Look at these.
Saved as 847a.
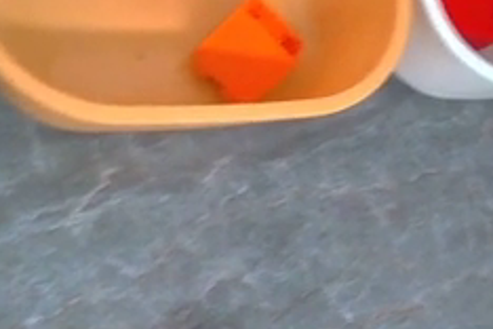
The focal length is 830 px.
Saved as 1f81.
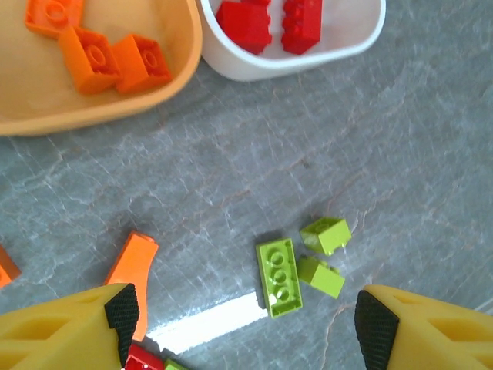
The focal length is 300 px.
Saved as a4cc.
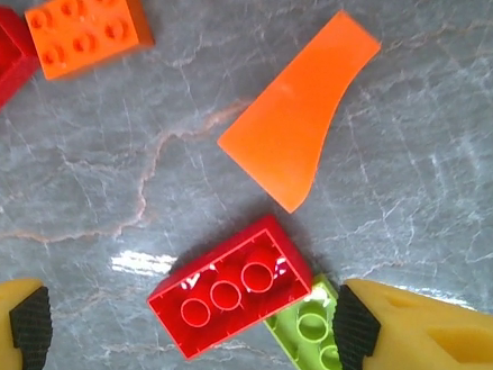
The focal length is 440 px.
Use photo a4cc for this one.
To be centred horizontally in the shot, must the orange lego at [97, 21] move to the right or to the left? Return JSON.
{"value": "right"}
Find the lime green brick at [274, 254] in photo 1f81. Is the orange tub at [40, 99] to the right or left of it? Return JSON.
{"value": "left"}
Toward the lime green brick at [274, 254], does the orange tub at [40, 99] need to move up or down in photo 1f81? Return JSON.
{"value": "down"}
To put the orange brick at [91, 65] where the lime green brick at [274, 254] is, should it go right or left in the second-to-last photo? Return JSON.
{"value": "right"}
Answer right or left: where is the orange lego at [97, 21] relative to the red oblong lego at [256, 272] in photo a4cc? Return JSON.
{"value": "left"}
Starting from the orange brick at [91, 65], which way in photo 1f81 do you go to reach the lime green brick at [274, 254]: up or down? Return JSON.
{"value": "down"}
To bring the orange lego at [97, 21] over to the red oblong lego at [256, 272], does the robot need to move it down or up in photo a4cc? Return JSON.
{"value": "down"}
